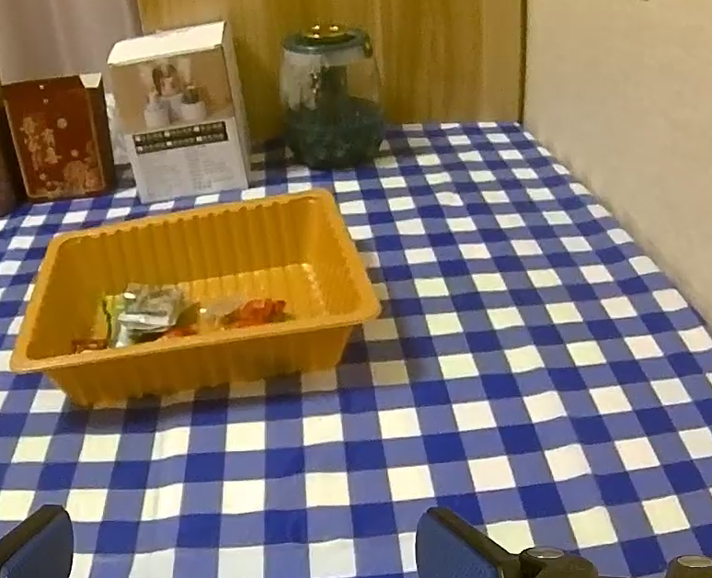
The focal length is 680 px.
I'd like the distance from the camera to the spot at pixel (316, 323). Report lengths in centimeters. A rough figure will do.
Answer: 48
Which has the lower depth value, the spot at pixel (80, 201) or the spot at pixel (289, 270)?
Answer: spot at pixel (289, 270)
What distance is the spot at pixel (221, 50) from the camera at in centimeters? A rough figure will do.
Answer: 72
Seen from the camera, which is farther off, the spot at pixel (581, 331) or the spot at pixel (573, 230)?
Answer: spot at pixel (573, 230)
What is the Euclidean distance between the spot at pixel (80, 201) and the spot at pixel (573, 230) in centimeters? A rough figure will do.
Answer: 59
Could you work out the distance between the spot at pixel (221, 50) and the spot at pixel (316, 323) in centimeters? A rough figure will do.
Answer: 39
